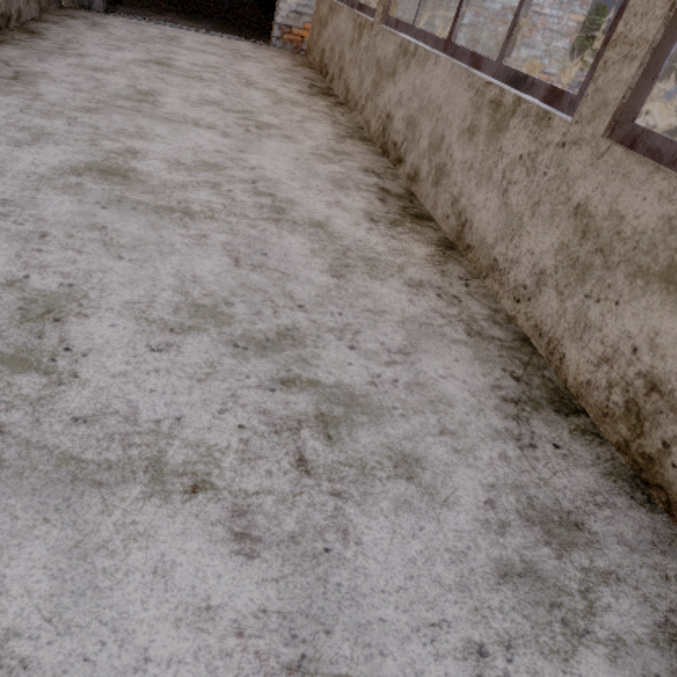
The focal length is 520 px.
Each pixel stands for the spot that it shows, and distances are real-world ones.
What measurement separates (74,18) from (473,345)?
21.6 feet

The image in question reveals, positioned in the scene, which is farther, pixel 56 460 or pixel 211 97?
pixel 211 97

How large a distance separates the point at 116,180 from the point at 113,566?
6.78ft

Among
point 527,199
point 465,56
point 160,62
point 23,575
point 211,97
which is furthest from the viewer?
point 160,62

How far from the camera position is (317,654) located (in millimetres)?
1090

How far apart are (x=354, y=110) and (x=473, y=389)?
3.80 meters

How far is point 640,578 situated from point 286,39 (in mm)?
7806

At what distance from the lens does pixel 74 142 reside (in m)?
2.79

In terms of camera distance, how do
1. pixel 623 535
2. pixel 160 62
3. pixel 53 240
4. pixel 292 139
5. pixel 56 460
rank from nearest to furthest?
pixel 56 460, pixel 623 535, pixel 53 240, pixel 292 139, pixel 160 62

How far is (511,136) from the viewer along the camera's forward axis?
252 cm

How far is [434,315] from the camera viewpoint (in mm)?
2271

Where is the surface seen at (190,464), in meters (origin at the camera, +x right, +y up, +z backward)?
(-0.39, -0.32, -1.34)

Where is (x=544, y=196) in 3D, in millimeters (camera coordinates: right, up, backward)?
(849, 610, -2280)

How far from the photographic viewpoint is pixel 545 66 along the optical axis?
329 inches

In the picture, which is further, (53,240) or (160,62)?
(160,62)

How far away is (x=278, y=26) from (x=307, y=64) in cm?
102

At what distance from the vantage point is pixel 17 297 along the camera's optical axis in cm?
164

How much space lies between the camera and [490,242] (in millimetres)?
2630

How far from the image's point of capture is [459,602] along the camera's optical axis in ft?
4.18

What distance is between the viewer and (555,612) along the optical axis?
133cm

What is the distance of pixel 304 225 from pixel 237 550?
1805 mm

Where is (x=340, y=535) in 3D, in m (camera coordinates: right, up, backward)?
(-0.01, -0.47, -1.31)

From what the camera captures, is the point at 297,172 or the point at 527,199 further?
the point at 297,172
